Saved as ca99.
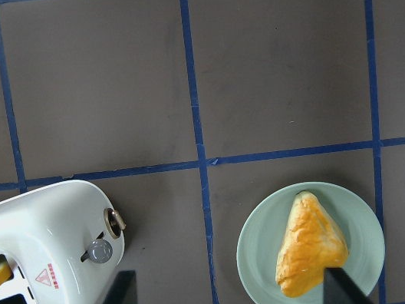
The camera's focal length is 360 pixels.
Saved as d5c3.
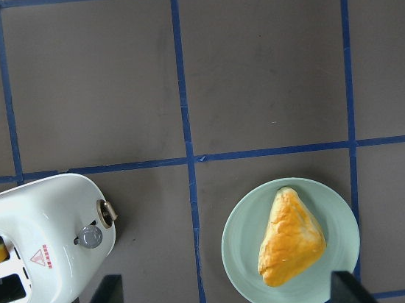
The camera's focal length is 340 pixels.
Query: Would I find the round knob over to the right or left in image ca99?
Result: left
